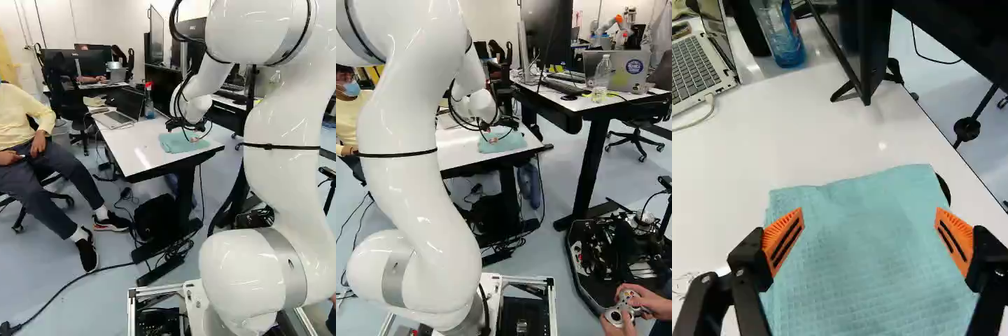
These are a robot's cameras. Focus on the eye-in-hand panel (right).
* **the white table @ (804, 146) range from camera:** 30 cm
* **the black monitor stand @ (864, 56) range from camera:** 21 cm
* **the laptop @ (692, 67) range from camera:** 44 cm
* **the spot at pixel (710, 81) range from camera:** 40 cm
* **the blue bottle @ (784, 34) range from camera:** 37 cm
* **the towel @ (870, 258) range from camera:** 19 cm
